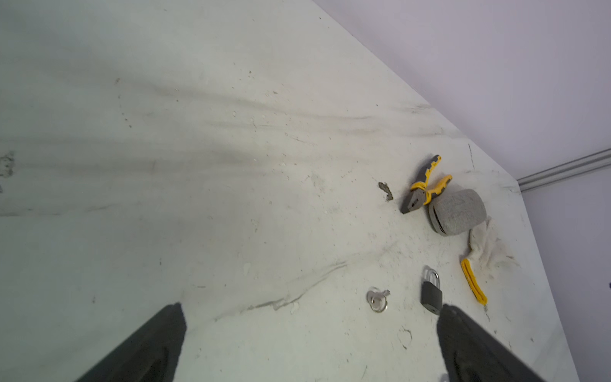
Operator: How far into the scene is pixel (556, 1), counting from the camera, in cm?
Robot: 38.8 centimetres
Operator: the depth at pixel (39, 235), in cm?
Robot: 16.2 centimetres
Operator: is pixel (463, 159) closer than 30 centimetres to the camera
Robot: nope
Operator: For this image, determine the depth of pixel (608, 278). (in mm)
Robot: 579 millimetres
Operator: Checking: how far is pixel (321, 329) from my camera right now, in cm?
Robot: 24.5 centimetres
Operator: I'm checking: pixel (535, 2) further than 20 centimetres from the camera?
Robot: yep
